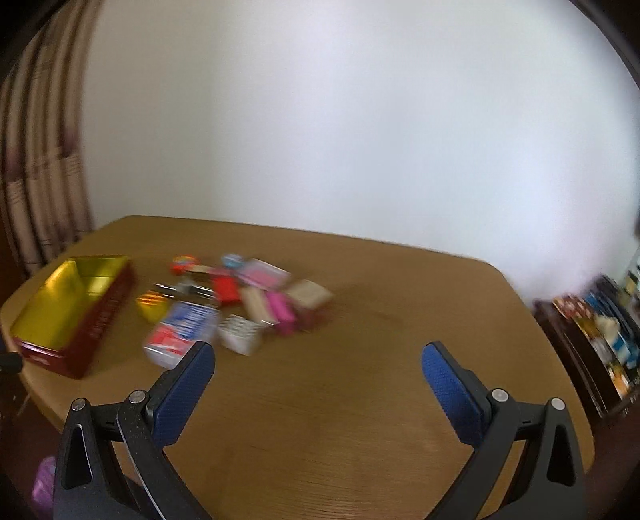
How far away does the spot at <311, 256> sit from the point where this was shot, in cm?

48.1 centimeters

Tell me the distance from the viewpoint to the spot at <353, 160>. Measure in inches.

19.2 inches

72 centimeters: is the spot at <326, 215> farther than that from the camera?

Nope

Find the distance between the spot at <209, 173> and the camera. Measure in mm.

548 millimeters

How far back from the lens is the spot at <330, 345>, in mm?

294 millimeters

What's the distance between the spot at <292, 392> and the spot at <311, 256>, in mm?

292 millimeters

